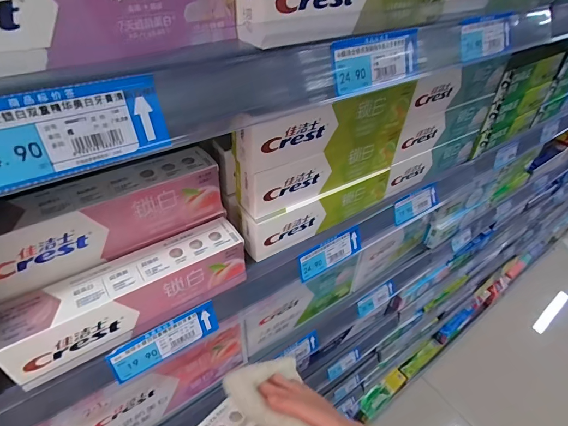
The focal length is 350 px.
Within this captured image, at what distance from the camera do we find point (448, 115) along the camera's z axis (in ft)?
1.511

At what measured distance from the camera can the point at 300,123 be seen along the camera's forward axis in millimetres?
314

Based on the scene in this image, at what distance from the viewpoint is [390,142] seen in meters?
0.417

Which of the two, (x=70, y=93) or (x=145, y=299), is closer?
(x=70, y=93)

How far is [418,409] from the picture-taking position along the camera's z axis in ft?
4.956

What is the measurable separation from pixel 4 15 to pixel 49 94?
0.124 ft

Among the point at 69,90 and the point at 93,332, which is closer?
the point at 69,90

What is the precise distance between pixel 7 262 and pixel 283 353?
404mm

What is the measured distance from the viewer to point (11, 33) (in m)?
0.165

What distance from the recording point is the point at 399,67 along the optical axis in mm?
297

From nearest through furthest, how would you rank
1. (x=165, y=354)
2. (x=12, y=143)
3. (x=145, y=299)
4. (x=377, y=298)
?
(x=12, y=143), (x=145, y=299), (x=165, y=354), (x=377, y=298)

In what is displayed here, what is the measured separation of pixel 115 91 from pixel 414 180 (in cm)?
42.1

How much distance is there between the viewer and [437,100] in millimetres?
424

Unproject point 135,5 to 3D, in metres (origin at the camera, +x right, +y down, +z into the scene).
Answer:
(-0.081, -0.113, 0.192)

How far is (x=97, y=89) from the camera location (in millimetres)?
178

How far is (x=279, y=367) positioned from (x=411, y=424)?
1512 mm

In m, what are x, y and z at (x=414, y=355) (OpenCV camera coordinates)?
(0.547, 0.597, 1.448)

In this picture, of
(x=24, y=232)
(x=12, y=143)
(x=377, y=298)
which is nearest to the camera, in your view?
(x=12, y=143)

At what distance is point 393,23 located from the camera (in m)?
0.283

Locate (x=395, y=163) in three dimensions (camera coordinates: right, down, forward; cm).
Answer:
(14.4, -6.4, 44.9)

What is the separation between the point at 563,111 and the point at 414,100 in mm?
569

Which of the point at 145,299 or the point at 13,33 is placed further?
the point at 145,299

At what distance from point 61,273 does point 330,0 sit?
295mm
